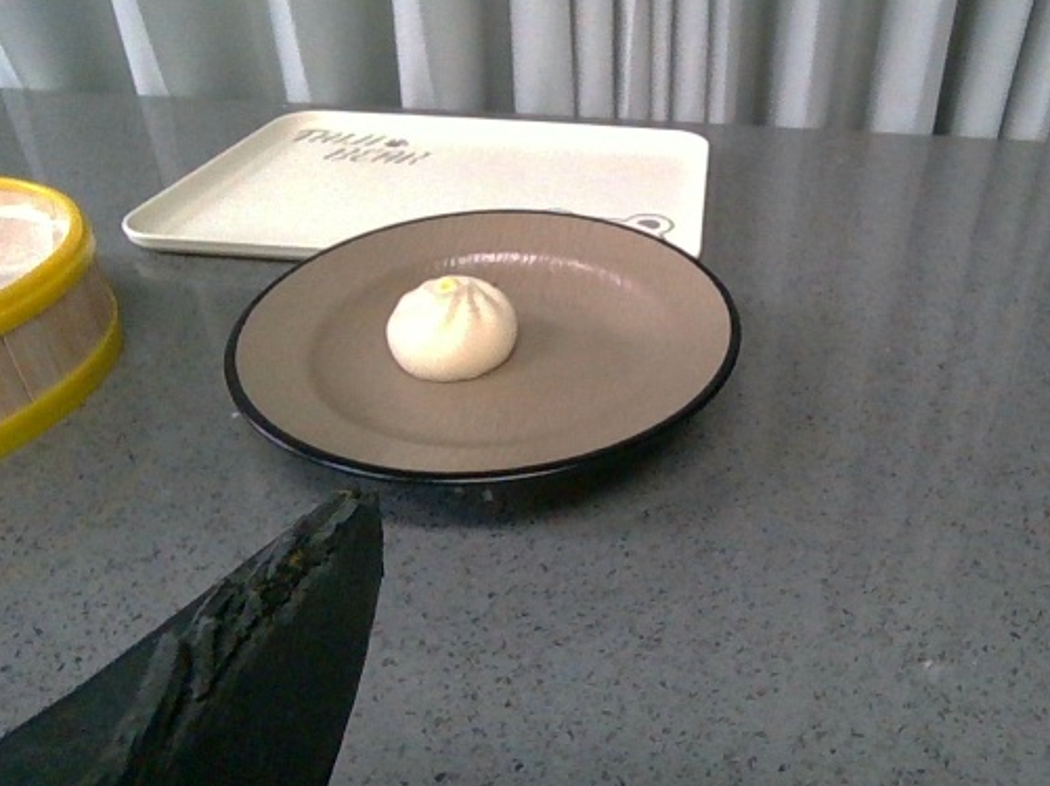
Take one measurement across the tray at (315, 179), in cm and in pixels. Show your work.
Physical span ≈ 38.8 cm
Opposite edges: (172, 185), (705, 185)
Span in pixels = 705 − 172 = 533 px
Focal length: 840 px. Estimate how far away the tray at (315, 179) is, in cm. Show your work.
Distance from the camera = focal length × physical span / span in pixels = 840 × 38.8 / 533 = 61.1 cm
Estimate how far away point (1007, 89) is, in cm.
75.6
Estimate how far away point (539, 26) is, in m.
0.75
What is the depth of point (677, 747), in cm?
25.1
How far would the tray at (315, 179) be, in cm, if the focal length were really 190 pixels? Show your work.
Distance from the camera = focal length × physical span / span in pixels = 190 × 38.8 / 533 = 13.8 cm
